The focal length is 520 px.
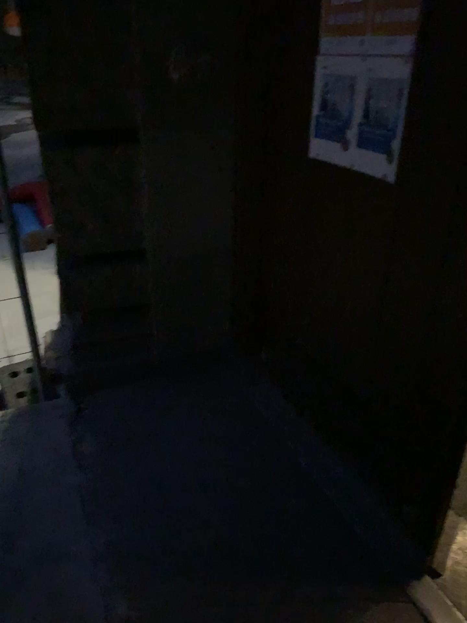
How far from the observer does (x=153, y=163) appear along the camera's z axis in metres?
2.08

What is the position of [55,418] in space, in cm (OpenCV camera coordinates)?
(-77, 50, 226)

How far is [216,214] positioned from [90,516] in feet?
4.22

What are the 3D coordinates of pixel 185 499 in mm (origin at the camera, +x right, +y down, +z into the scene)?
(-170, 691, 1839)

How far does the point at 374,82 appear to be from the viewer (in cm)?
141

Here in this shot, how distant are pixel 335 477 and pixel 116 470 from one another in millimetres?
825

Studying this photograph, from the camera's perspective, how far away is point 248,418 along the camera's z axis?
7.36ft

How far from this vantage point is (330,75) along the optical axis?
5.26ft

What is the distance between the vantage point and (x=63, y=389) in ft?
7.95

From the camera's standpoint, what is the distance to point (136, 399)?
237 cm

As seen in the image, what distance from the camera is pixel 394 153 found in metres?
1.37

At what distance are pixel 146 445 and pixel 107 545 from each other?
0.47 metres

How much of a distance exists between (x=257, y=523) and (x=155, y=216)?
49.7 inches

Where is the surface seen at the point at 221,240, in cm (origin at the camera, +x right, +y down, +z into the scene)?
(-5, -29, 232)

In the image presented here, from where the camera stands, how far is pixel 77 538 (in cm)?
170

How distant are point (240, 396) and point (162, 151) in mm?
1133

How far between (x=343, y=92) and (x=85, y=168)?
106cm

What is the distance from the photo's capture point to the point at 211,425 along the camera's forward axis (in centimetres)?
220
